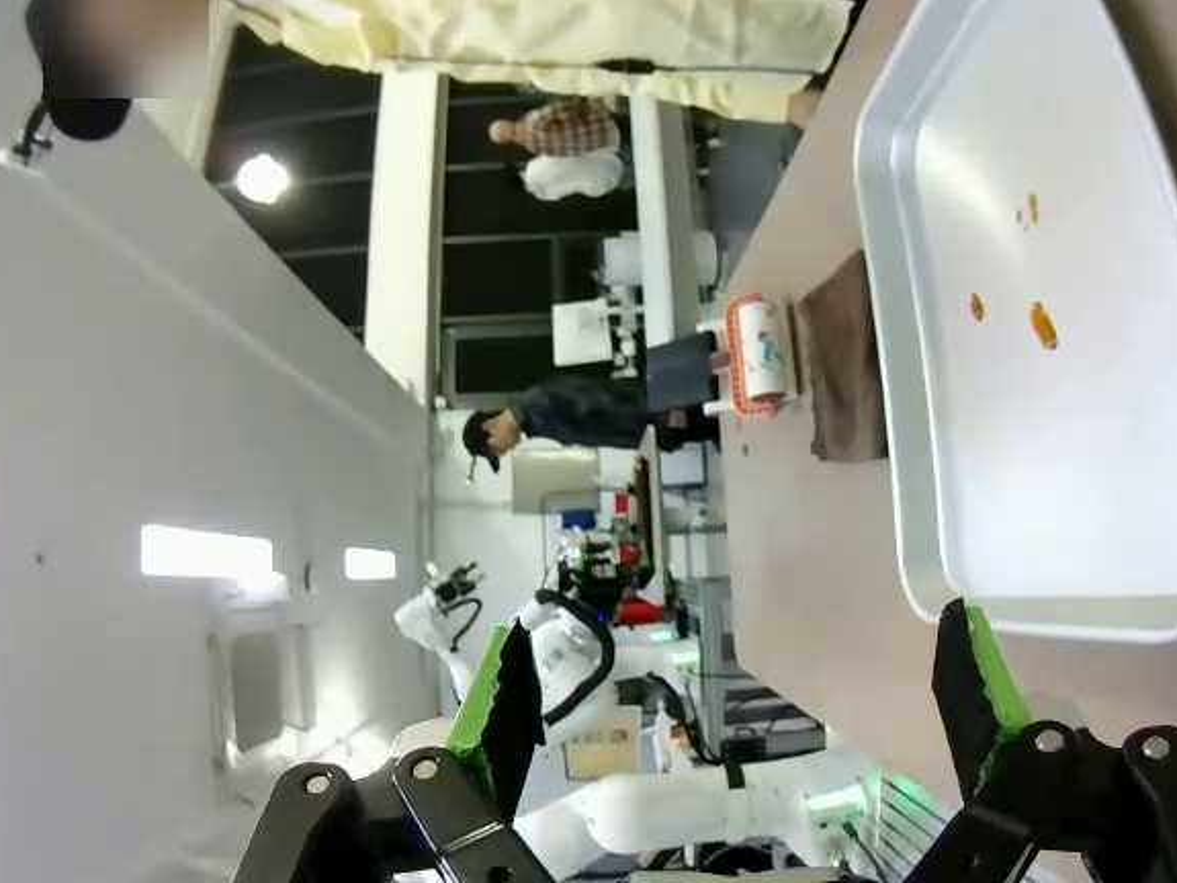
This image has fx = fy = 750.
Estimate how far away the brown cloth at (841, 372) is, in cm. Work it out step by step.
Physical span ≈ 15.9 cm
Opposite edges: (832, 276), (851, 461)
Apparent span = √((851 − 832)² + (461 − 276)²) = 186 px
Depth = focal length × physical span ÷ apparent span = 750 × 15.9 ÷ 186 = 64.1 cm
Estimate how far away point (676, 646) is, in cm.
241.1
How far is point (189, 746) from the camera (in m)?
2.222
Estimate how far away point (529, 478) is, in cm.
600.1
